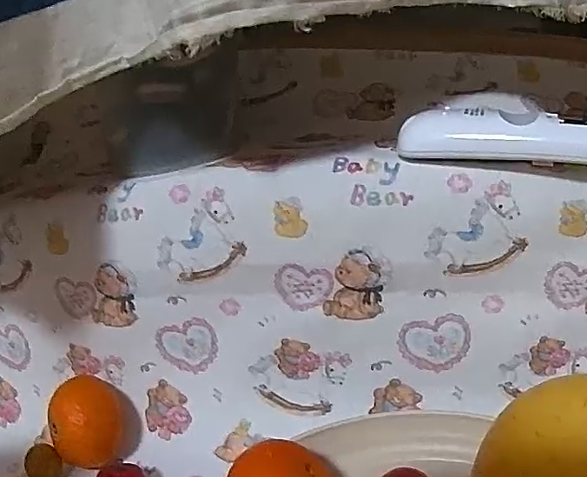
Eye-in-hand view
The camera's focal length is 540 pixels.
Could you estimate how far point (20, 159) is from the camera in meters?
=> approx. 0.375 meters
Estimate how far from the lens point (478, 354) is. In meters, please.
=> approx. 0.254 meters
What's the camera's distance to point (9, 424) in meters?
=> approx. 0.314 meters
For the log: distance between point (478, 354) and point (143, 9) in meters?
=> approx. 0.232 meters
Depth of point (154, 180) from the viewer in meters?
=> approx. 0.265 meters
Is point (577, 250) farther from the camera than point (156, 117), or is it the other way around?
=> point (156, 117)
